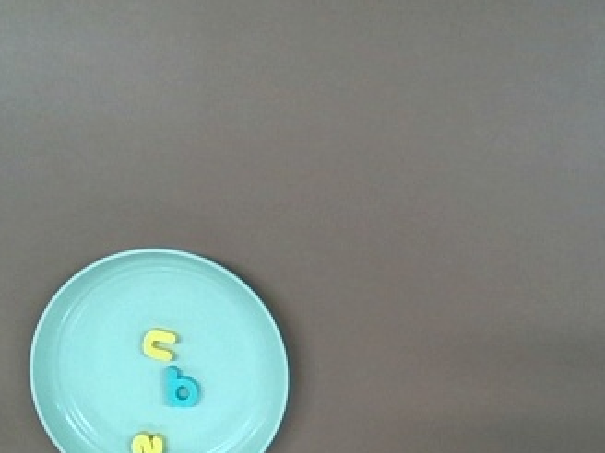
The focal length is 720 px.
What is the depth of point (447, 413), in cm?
57.0
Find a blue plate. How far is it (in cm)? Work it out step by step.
Position in the image: (209, 393)
Edges: (30, 373), (286, 373)
Apparent span = 286 - 30 = 256 px
Physical span ≈ 19.7 cm
Distance from the camera = focal length * physical span / apparent span = 720 * 19.7 / 256 = 55.4 cm
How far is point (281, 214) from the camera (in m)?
0.546
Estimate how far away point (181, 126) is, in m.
0.537
